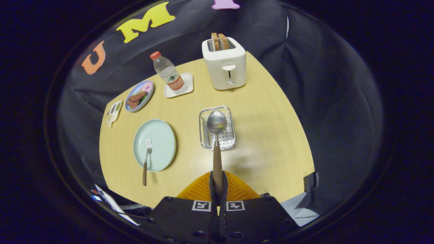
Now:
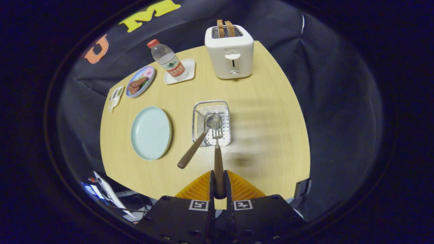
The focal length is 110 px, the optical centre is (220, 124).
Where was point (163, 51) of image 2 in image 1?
[164, 64]
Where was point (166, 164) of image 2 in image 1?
[172, 174]
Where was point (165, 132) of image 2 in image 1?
[170, 143]
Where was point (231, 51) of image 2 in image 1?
[227, 63]
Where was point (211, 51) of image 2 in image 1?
[209, 63]
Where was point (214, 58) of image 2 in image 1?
[212, 70]
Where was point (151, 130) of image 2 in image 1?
[154, 142]
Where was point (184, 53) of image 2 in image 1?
[181, 66]
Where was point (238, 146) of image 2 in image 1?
[241, 150]
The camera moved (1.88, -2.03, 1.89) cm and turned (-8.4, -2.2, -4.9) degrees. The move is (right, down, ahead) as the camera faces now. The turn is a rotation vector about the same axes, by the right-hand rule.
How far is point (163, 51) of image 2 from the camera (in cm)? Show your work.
In image 1: (164, 64)
Lens distortion: too large to triangulate
Estimated depth ≈ 19.9 cm
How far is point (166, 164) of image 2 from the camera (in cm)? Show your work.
In image 1: (172, 174)
Lens distortion: too large to triangulate
Estimated depth ≈ 29.8 cm
